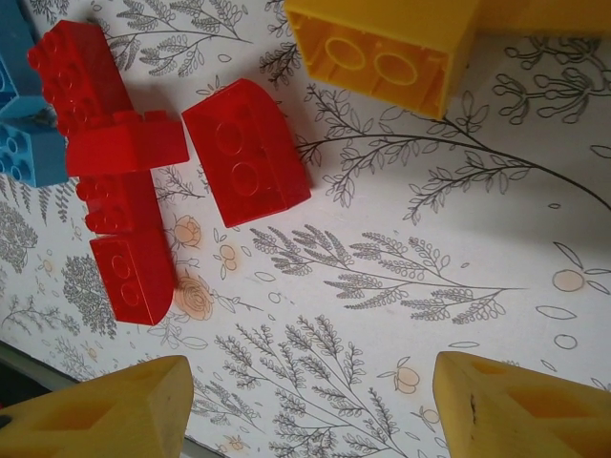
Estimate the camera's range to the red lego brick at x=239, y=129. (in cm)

13.5 cm

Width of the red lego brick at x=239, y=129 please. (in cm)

3.6 cm

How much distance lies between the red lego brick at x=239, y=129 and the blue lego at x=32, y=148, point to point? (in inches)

5.6 in

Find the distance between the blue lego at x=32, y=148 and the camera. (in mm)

202 mm

